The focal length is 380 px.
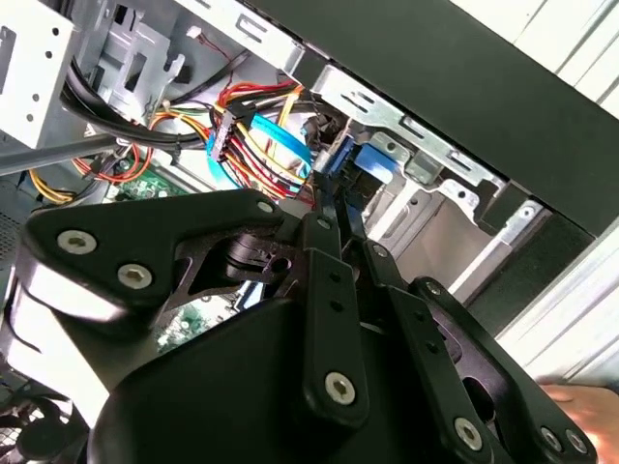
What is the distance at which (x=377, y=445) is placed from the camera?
2.56 inches

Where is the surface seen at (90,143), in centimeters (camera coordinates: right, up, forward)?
(-15.8, 6.3, 27.5)

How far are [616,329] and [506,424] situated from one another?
0.34m

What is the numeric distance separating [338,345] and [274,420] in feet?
0.06

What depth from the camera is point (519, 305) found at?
0.513ft

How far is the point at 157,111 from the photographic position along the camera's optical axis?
10.58 inches

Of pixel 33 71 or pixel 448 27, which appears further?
pixel 33 71

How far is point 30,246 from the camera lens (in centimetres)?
6.5

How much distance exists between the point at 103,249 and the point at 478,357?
0.09 meters

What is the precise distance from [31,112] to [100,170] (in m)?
0.13

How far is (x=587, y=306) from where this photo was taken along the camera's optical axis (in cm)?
33.2

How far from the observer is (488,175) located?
14.7cm

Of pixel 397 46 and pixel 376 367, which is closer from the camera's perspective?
pixel 376 367

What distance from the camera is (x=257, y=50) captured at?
0.472ft

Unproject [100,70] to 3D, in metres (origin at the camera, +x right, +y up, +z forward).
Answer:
(-0.169, 0.131, 0.309)

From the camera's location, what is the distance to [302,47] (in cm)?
14.1

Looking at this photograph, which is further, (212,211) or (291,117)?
(291,117)

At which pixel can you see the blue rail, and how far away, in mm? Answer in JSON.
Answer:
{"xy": [340, 158], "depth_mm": 170}
